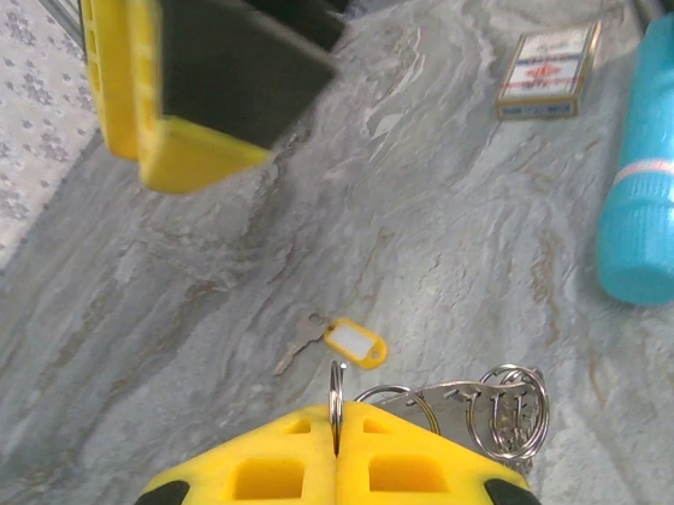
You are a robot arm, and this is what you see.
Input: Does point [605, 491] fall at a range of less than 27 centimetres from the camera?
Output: Yes
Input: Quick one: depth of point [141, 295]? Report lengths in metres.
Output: 0.434 metres
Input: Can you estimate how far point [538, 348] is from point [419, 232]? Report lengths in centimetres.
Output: 11.7 centimetres
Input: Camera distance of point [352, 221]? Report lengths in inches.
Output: 14.7 inches
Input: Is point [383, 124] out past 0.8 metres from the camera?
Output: No
